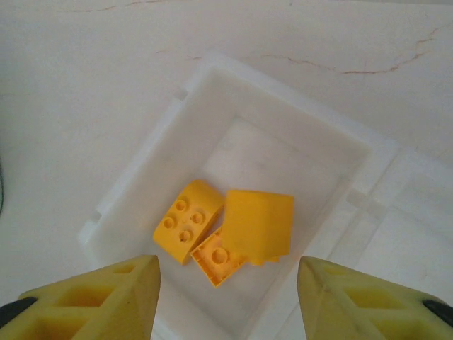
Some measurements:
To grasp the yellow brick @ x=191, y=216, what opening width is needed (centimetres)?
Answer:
3.2 cm.
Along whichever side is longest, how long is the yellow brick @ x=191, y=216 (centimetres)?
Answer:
5.8 cm.
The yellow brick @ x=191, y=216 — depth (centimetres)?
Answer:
20.2 cm.
